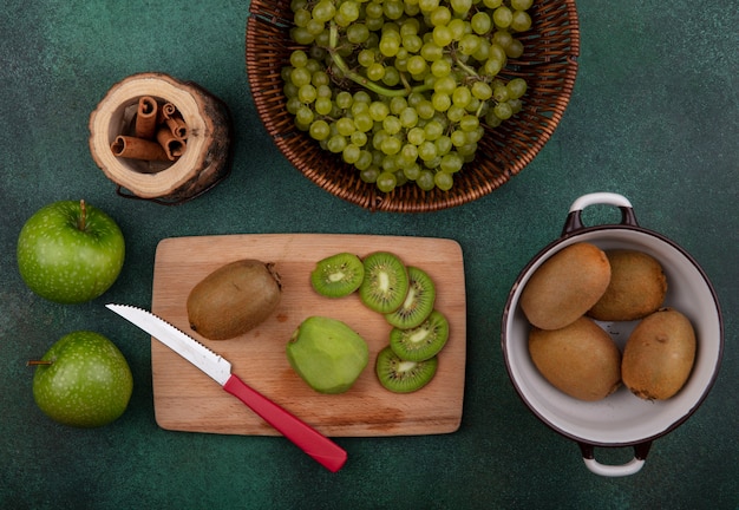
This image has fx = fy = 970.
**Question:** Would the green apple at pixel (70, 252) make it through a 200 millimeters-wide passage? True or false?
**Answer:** True

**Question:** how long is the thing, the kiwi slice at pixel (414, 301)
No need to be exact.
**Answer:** Roughly 45 millimeters

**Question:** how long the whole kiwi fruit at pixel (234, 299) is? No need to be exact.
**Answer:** Roughly 72 millimeters

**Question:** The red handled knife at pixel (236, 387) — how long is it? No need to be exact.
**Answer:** Roughly 212 millimeters

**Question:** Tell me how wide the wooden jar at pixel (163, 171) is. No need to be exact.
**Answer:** Roughly 100 millimeters

